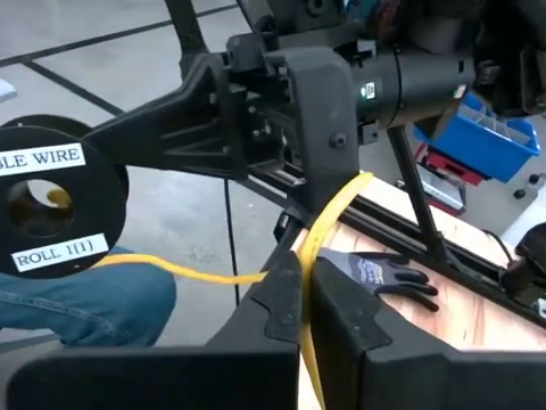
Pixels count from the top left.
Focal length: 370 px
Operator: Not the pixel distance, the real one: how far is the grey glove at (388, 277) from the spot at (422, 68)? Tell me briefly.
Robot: Best guess: 42.7 cm.
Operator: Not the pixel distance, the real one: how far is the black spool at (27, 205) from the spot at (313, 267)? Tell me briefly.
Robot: Best guess: 13.2 cm.
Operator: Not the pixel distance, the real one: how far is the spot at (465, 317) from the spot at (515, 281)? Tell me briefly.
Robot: Best guess: 10.9 cm.
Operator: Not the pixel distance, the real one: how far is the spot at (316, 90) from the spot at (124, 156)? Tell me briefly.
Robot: Best guess: 10.4 cm.
